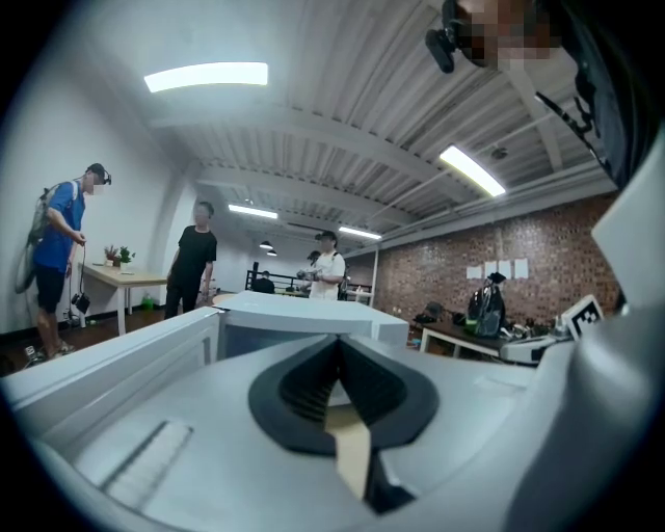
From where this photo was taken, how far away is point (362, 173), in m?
2.427 m
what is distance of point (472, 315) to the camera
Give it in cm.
89.9 cm
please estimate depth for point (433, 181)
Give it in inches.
75.3 in
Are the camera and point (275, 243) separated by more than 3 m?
yes
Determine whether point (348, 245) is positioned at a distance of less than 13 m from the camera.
yes
